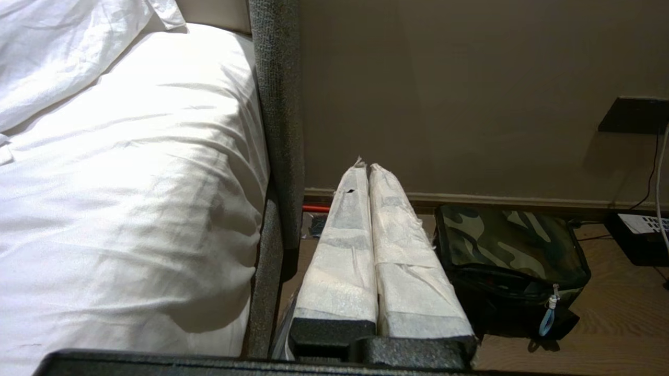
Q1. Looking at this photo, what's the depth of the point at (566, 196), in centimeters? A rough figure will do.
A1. Depth: 100 cm.

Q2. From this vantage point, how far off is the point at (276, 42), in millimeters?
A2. Depth: 460 mm.

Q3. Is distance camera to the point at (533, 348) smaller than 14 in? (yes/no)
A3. No.

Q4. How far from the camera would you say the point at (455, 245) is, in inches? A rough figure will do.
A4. That's 29 in.

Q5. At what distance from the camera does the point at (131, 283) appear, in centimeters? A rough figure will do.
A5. Estimated at 23 cm.

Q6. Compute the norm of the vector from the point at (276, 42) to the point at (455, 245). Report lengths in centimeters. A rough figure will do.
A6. 55 cm

